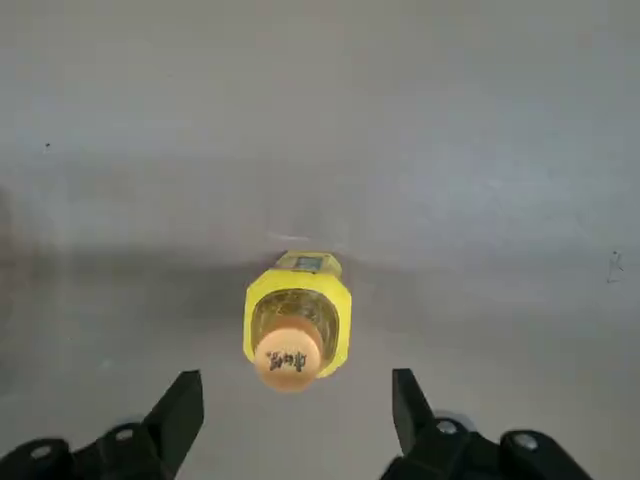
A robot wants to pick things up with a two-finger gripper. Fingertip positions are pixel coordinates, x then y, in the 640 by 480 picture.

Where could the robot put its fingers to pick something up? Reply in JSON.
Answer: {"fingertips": [[228, 326], [355, 341]]}

